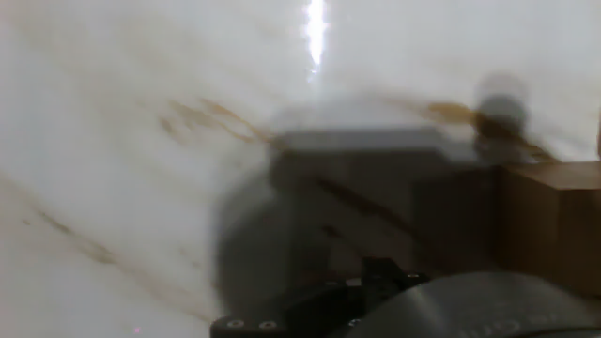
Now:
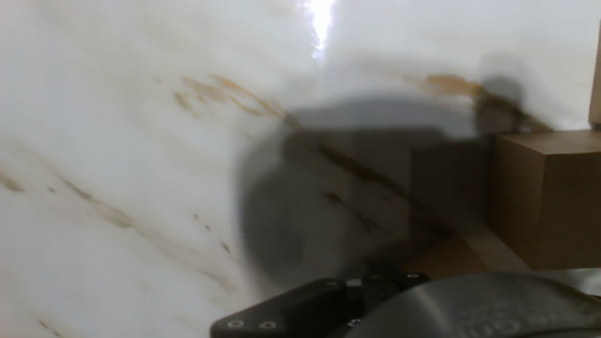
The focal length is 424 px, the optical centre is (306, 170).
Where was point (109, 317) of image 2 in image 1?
out of view
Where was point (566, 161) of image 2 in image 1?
moved
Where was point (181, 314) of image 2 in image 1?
out of view
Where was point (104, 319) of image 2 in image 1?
out of view
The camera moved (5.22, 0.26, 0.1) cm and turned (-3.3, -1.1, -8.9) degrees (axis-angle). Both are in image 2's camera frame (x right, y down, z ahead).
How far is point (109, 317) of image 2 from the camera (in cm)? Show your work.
In image 1: out of view, so can't triangulate
Depth by eye ≈ 28.5 cm
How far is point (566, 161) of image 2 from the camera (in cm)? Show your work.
In image 1: it moved, so can't triangulate
Depth by eye ≈ 19.4 cm
